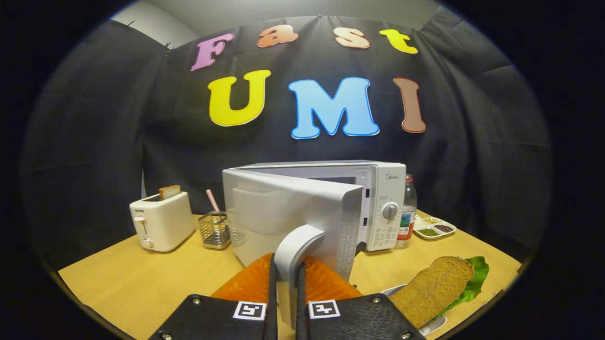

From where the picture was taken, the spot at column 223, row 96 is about 701 millimetres away.
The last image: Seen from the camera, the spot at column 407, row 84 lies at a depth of 651 millimetres.
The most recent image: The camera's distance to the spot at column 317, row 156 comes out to 689 millimetres.
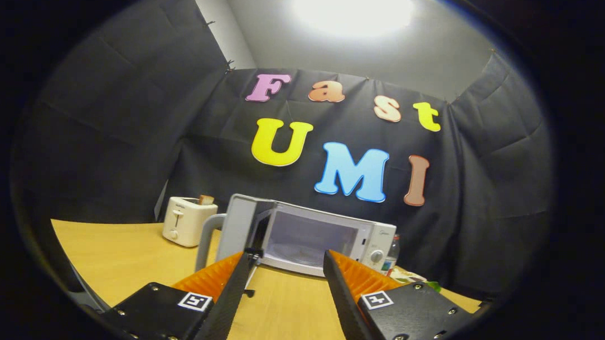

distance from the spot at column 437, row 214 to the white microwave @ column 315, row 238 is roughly 696 millimetres
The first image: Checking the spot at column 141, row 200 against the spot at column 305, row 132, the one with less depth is the spot at column 141, row 200.
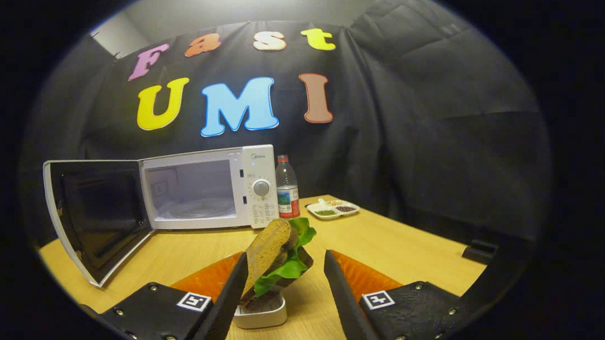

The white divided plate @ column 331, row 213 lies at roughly 526 millimetres from the camera.
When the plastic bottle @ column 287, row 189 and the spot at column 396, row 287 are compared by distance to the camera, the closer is the spot at column 396, row 287.
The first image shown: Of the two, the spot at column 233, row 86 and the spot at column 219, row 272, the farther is the spot at column 233, row 86.
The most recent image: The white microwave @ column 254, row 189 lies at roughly 423 millimetres from the camera.
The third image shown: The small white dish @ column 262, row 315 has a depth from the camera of 125 millimetres.
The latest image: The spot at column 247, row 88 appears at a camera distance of 723 millimetres.
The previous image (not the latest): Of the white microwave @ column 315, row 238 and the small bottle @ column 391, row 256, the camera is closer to the small bottle.
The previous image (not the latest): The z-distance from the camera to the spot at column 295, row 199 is 830 millimetres.
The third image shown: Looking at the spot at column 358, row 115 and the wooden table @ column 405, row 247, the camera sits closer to the wooden table @ column 405, row 247.
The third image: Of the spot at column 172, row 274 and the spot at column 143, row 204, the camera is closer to the spot at column 172, row 274.
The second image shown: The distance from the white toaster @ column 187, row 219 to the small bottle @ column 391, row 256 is 625 millimetres.
